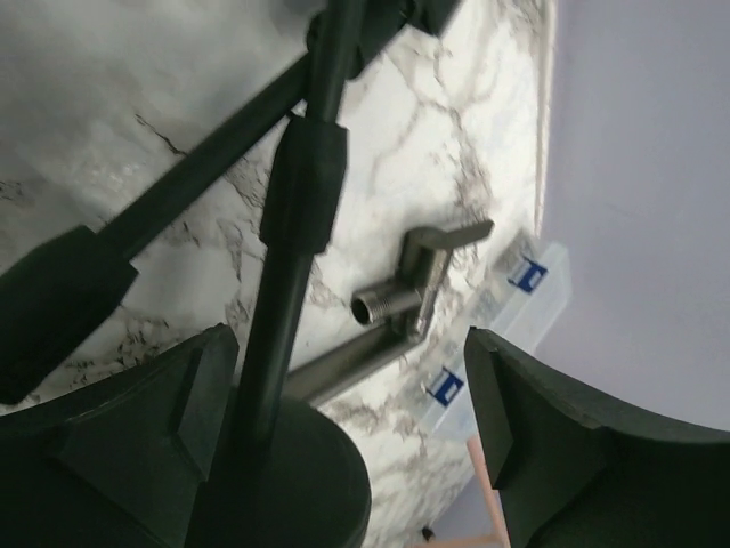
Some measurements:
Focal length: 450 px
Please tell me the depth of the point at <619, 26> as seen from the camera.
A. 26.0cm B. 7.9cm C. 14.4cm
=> A
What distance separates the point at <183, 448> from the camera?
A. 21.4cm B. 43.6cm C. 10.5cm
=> C
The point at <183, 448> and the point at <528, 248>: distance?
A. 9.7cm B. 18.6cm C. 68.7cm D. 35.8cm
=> D
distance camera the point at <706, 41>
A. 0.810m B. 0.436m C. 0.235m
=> C
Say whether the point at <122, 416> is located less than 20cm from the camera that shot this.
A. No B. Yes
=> B
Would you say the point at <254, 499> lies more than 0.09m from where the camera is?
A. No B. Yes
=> B
